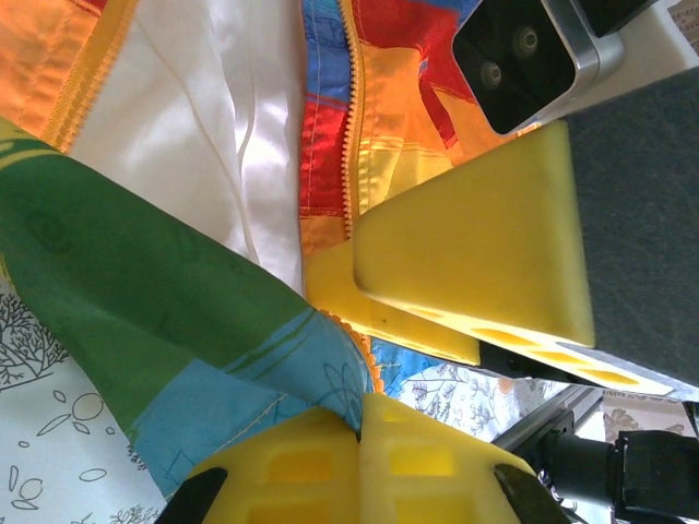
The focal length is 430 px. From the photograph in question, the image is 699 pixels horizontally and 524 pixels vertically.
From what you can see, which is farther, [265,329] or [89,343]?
[89,343]

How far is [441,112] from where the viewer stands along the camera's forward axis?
317 mm

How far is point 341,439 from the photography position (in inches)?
2.85

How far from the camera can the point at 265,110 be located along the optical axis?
197 millimetres

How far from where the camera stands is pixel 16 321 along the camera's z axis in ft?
0.412

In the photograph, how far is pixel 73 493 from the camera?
13.4 cm

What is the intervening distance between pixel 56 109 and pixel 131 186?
3.1 centimetres

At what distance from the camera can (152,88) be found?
0.151 m

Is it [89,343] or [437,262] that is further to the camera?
[89,343]

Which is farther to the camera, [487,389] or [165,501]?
[487,389]

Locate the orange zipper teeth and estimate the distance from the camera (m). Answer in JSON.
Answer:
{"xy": [347, 142], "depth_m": 0.226}

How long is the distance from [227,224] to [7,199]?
0.088m

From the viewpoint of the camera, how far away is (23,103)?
0.415 feet

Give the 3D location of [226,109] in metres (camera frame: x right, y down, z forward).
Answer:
(-0.053, -0.064, 0.178)

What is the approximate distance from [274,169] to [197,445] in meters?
0.122

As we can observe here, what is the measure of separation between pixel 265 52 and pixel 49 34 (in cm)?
9.1

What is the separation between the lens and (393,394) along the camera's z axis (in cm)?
24.7

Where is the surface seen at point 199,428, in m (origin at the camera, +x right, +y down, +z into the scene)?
(-0.053, 0.057, 0.147)
